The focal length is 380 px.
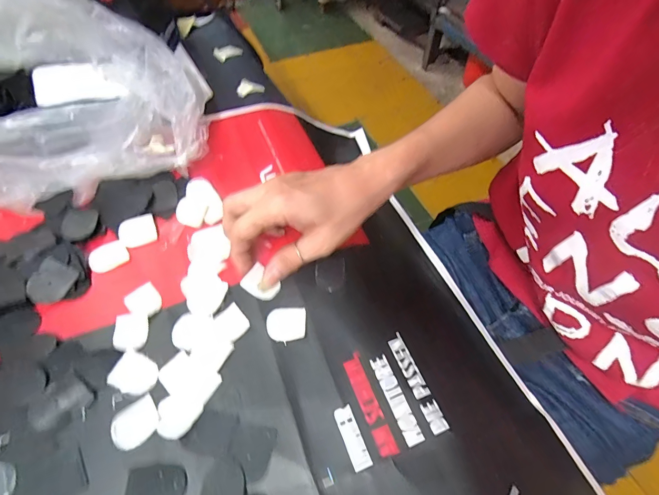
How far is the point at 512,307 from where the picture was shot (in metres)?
0.37

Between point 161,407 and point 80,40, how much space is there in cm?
38.2

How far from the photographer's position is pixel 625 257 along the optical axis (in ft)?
0.75

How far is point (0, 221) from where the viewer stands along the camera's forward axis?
0.35 meters

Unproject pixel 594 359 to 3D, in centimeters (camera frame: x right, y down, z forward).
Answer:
(21.8, 9.2, 30.8)

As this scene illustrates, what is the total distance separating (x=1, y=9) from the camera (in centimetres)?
36.1

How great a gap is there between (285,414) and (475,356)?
209 millimetres

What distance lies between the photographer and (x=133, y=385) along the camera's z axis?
0.26 meters

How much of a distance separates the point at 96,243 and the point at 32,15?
9.50 inches

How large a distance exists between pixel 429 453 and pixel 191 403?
16.1 centimetres

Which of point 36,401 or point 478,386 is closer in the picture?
point 36,401

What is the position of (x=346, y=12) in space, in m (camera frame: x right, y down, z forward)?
(0.097, -1.375, 2.201)

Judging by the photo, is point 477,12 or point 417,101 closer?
point 477,12

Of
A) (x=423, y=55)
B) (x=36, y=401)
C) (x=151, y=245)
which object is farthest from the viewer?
(x=423, y=55)

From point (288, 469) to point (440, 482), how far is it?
95mm

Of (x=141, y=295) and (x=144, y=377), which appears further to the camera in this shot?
(x=141, y=295)

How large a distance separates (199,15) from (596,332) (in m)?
0.70

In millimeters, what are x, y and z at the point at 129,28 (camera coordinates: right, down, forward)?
(-201, -219, 377)

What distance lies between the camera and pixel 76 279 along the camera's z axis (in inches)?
11.93

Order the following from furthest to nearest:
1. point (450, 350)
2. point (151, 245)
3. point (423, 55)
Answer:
point (423, 55)
point (450, 350)
point (151, 245)

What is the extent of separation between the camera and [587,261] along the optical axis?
0.25 metres

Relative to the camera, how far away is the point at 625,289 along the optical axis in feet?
0.79

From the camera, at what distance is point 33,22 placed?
37.6 cm
